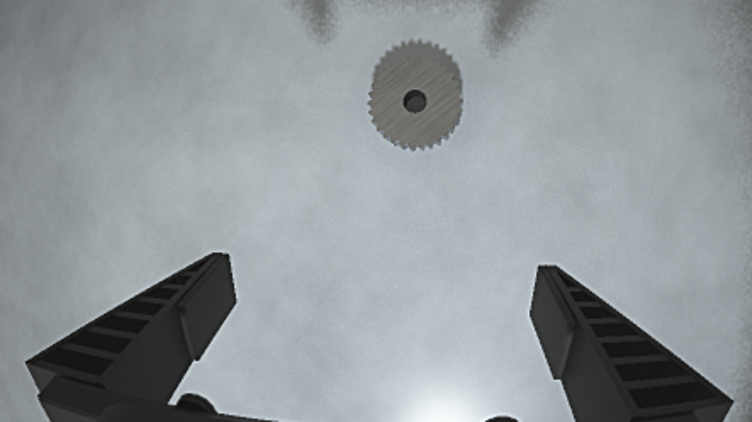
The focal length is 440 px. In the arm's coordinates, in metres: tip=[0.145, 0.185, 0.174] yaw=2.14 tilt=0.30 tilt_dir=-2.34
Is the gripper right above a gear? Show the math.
Gear: pixel (413, 85)
Spot straight below the gripper: (414, 233)
Error right in the picture ≈ -0.003 m
Error up in the picture ≈ 0.068 m
Picture right, in the arm's axes = (cos(yaw), sin(yaw)) = (cos(2.14), sin(2.14)) = (-0.539, 0.842)
Picture up, in the arm's axes = (-sin(yaw), cos(yaw)) = (-0.842, -0.539)
Move = error right × picture right + error up × picture up = -0.003 × (-0.539, 0.842) + 0.068 × (-0.842, -0.539) = (-0.056, -0.039) m
Target = tip + move = (0.145, 0.185) + (-0.056, -0.039) = (0.089, 0.146) m
Length of the move = √((-0.056)² + (-0.039)²) = 0.068 m
Lined up (within 0.02 m)? 0.068 ≥ 0.02, so no
